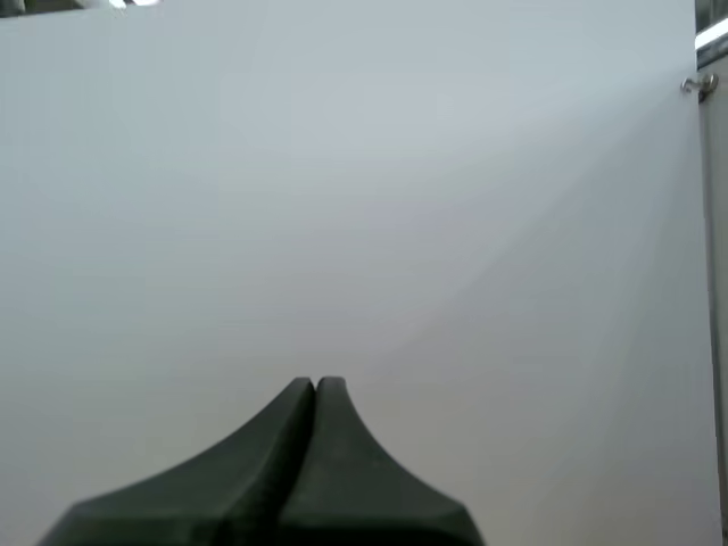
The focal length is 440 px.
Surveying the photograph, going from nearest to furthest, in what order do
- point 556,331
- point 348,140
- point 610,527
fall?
point 348,140, point 556,331, point 610,527

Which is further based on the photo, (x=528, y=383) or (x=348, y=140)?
(x=528, y=383)

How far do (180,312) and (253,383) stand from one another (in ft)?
0.42

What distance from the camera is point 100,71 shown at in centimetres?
47.8

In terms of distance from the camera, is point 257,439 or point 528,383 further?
point 528,383

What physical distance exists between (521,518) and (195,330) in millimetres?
506

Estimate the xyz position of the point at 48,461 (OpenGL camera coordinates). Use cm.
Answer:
(-42.8, -24.7, -58.6)

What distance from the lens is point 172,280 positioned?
53.4cm

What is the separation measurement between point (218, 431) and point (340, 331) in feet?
0.69

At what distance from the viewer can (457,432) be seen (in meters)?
0.58

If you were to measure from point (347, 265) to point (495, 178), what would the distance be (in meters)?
0.20

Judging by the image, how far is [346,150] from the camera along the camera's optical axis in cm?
50.4

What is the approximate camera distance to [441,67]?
49.0cm

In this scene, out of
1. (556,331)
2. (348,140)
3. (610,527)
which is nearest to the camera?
(348,140)

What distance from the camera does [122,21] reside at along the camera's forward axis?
464 mm

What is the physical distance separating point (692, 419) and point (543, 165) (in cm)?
39.5

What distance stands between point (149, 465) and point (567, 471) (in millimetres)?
563

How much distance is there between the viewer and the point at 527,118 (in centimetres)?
50.4

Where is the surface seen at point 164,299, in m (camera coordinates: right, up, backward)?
(-0.249, -0.027, -0.540)

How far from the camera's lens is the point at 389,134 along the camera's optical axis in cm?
50.2

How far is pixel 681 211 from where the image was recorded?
530 mm

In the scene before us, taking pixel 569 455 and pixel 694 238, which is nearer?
pixel 694 238

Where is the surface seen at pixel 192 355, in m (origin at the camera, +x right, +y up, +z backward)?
(-0.220, -0.099, -0.555)
